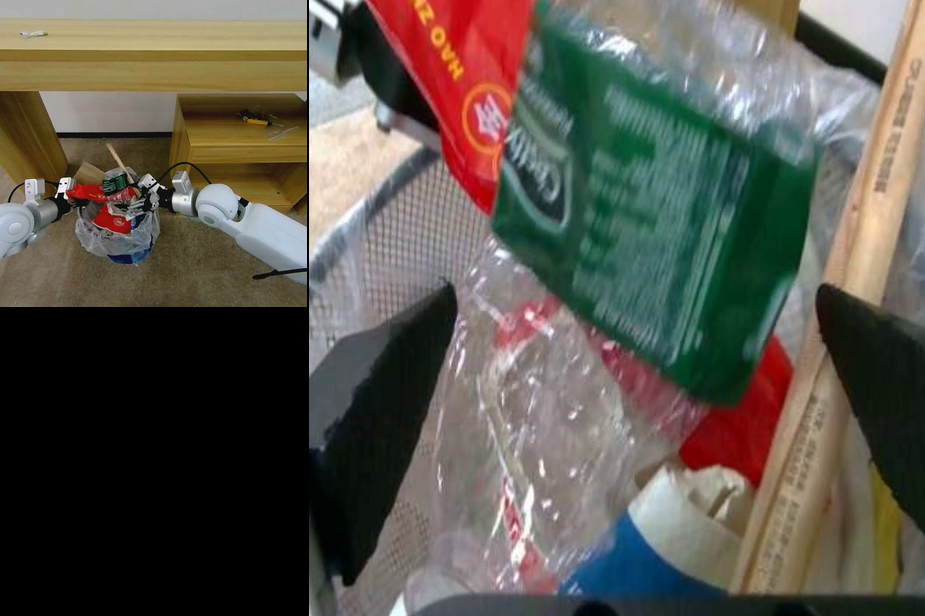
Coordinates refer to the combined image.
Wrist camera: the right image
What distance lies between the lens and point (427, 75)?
14.7 centimetres

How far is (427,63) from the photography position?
0.479ft

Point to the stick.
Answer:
(877,204)

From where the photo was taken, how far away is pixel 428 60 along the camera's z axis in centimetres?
14.6

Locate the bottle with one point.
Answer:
[649, 222]

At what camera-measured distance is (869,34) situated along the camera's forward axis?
97.1cm

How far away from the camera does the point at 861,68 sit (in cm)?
100.3
